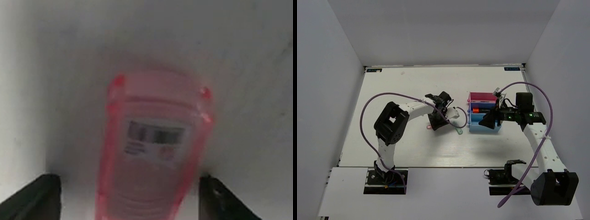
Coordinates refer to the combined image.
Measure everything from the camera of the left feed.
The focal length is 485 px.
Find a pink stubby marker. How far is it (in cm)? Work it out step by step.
Position in the image: (148, 171)
Opposite edges: (99, 170), (193, 181)
Apparent size = √((193 - 99)² + (181 - 170)²) = 95 px
Actual size ≈ 2.7 cm
Distance = focal length · actual size / apparent size = 485 · 2.7 / 95 = 13.8 cm
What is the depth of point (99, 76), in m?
0.12
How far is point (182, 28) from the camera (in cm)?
11.1
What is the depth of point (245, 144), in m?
0.13
